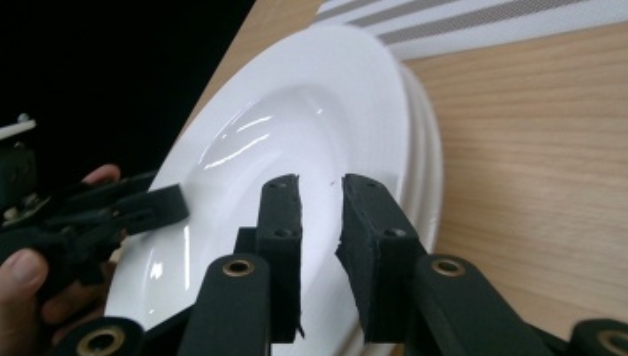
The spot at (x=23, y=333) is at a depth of two hundred twenty-four millimetres.
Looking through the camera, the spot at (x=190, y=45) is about one thousand one hundred four millimetres away.
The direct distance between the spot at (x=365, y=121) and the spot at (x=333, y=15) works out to two hundred sixteen millimetres.
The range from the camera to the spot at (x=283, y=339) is eighty millimetres.
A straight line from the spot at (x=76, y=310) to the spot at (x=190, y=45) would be one thousand seven millimetres long.
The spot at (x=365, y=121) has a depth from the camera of one hundred thirty-five millimetres.
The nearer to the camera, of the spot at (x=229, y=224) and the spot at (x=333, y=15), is the spot at (x=229, y=224).
